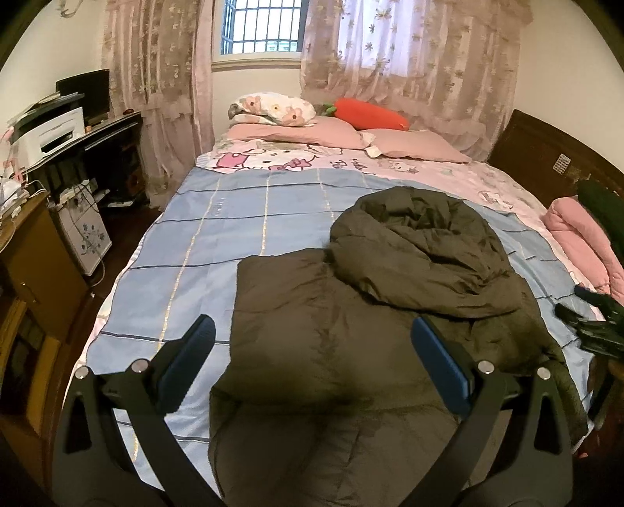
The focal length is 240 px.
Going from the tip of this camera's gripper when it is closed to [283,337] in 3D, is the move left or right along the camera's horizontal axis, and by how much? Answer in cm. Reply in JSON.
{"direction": "left", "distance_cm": 3.2}

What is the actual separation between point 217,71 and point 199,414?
1.637 metres

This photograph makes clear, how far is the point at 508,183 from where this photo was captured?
114.5 cm

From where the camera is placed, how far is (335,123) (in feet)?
3.819

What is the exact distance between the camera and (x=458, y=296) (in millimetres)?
261

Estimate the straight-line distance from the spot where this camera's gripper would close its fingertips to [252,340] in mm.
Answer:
163

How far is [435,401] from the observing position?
234 millimetres

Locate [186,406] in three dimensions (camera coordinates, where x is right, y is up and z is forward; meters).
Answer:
(-0.158, -0.199, 0.221)

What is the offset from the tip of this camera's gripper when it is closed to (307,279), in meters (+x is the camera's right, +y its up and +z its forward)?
(-0.007, -0.008, 0.193)

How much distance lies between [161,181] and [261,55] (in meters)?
1.074

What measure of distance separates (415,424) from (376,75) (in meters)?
1.608

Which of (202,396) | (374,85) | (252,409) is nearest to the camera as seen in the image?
(252,409)

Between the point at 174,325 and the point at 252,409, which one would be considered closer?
the point at 252,409

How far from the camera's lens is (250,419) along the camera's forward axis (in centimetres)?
20.3

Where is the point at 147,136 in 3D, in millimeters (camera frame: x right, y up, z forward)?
(-1094, 736, 1186)

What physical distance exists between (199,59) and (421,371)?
5.477 feet

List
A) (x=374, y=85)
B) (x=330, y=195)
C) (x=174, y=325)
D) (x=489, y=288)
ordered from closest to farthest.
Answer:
(x=489, y=288) → (x=174, y=325) → (x=330, y=195) → (x=374, y=85)

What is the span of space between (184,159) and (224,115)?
383 mm

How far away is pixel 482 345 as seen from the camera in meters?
0.248

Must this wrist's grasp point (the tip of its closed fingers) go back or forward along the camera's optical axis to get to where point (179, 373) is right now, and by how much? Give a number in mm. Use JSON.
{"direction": "back", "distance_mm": 63}

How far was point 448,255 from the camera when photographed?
0.932ft

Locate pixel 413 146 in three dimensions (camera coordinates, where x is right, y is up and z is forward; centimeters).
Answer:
(53.7, 54.2, 111.8)

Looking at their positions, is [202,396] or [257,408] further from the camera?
[202,396]

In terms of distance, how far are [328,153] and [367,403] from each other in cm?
99.1

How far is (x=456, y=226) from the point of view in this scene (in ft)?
1.205

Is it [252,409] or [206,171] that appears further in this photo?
[206,171]

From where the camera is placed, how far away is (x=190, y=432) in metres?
0.194
